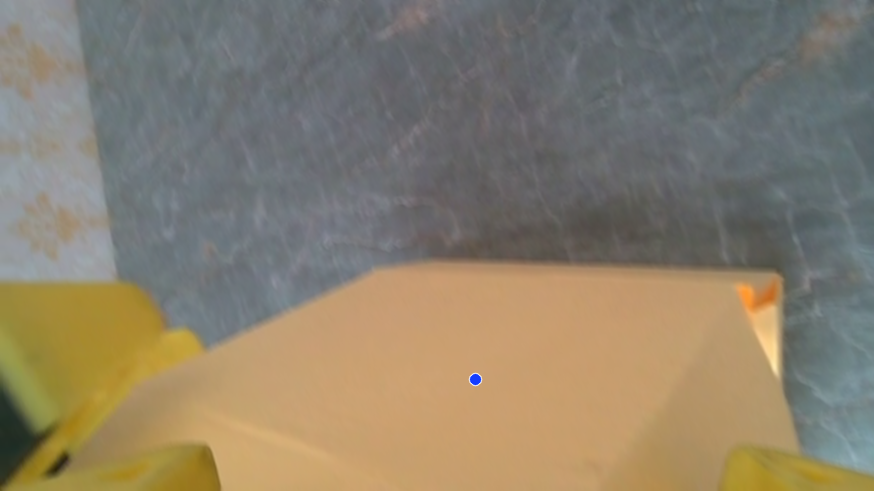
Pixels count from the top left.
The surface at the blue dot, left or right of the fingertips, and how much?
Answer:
Right: 0.002 m
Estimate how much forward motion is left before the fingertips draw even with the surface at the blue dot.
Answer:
0.038 m
